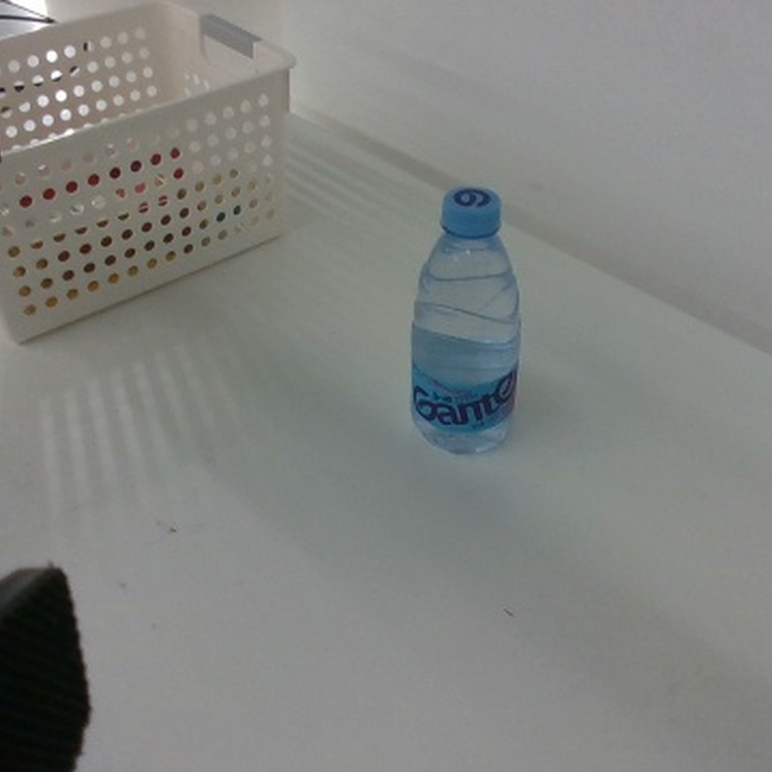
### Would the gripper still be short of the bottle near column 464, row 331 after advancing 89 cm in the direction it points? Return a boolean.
false

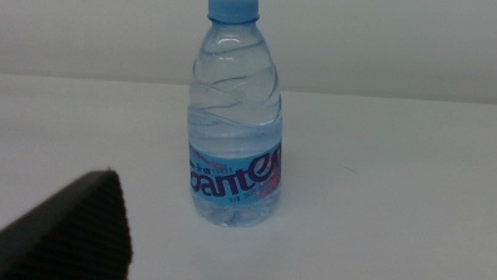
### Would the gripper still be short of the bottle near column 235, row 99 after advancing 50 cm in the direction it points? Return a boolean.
false

